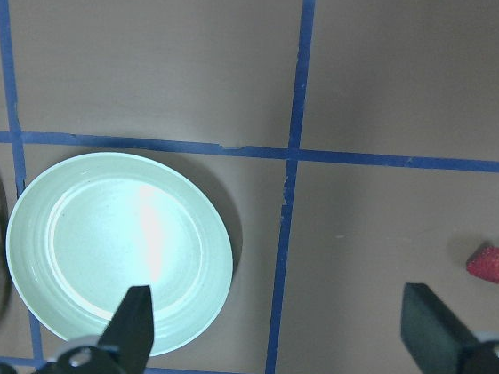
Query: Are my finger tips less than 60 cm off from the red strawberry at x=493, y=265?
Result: yes
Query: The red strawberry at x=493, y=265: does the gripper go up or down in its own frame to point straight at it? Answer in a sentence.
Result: To aim directly at the red strawberry at x=493, y=265, the end effector must shift, in its own frame, down.
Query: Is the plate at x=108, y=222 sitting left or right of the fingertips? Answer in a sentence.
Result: Compared with the jaws, the plate at x=108, y=222 is off to the left.
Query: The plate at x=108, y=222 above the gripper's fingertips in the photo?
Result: Yes.
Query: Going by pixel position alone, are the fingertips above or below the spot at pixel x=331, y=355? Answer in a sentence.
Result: The fingertips appear above the spot at pixel x=331, y=355 in the picture.
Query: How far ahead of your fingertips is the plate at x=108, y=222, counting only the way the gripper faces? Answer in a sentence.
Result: Looking down the gripper's axis, the fingertips are behind the plate at x=108, y=222 by 20.7 cm.
